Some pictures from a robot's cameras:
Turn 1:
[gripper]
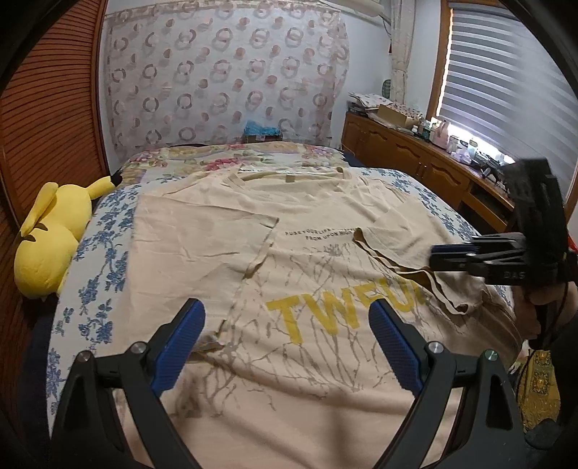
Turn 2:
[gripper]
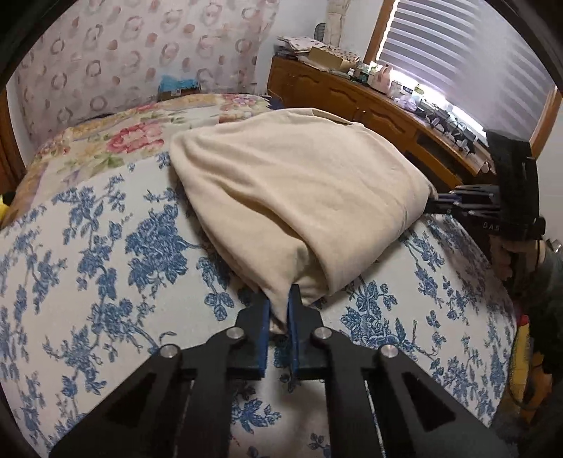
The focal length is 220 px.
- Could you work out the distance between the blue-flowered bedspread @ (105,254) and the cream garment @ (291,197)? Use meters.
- About 0.14 metres
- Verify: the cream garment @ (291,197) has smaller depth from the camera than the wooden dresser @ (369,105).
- Yes
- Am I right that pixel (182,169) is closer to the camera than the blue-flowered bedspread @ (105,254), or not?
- No
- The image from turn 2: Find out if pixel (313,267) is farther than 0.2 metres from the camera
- No
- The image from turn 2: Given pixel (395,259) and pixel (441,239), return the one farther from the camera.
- Pixel (441,239)
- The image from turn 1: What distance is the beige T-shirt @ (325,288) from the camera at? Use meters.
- About 0.20 metres
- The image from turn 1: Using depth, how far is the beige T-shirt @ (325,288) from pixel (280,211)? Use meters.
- About 0.13 metres
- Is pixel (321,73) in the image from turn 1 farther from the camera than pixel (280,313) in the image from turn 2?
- Yes
